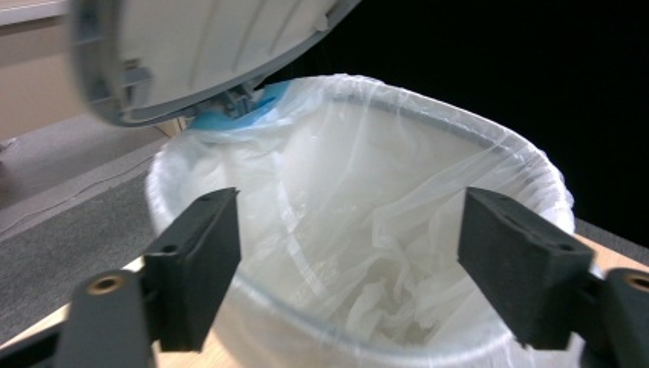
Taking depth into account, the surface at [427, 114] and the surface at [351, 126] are 64 millimeters apart.
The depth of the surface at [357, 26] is 1050 millimeters.
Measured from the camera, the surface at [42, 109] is 1146 millimeters away.
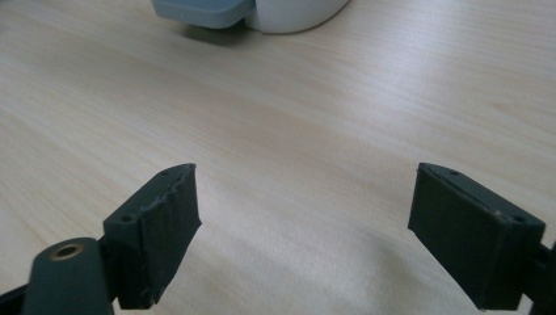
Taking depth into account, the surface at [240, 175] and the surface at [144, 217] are 81 millimeters apart.
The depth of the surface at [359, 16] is 233 millimeters.
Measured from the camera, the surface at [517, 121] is 159 millimeters away.
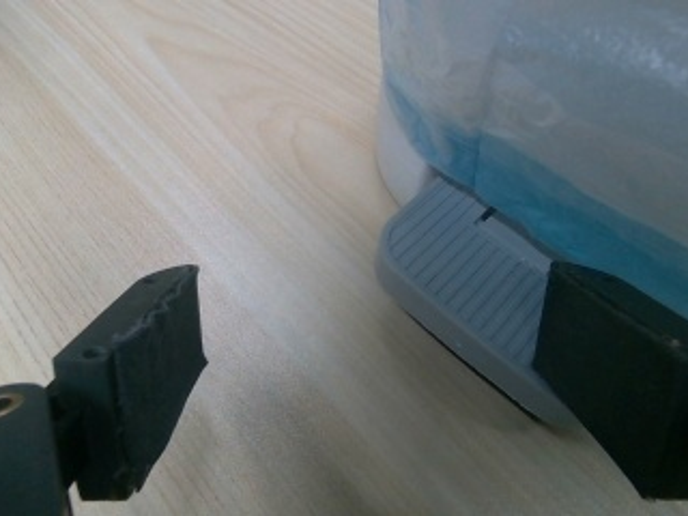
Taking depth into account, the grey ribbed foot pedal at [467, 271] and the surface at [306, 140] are 88 millimeters apart.
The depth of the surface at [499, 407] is 122 millimeters.
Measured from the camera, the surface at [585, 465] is 116 millimeters away.
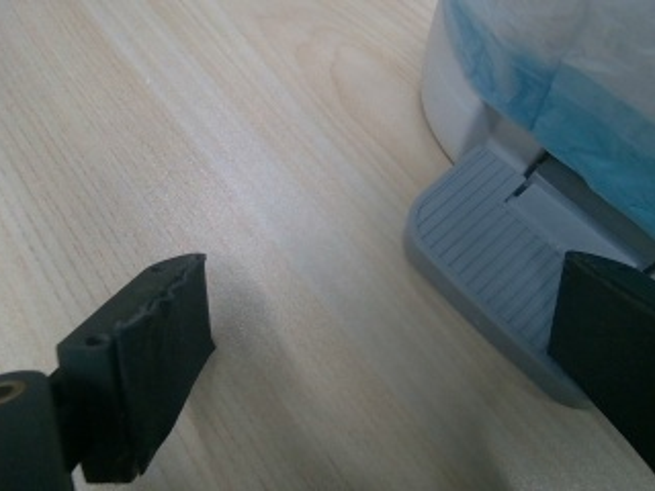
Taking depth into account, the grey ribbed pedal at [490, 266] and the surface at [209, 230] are 72 millimeters apart.
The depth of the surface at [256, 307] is 109 millimeters.
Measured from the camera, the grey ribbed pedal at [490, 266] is 107 millimeters away.
